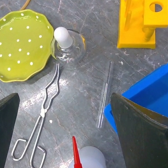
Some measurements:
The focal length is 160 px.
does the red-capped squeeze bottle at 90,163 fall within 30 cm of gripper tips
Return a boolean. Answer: True
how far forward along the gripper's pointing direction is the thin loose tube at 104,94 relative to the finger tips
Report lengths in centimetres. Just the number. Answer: 11.5
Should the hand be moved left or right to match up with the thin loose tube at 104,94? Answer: right
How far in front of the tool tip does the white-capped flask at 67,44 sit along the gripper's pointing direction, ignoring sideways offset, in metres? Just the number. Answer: 0.168
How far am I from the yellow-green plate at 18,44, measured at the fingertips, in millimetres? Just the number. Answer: 312
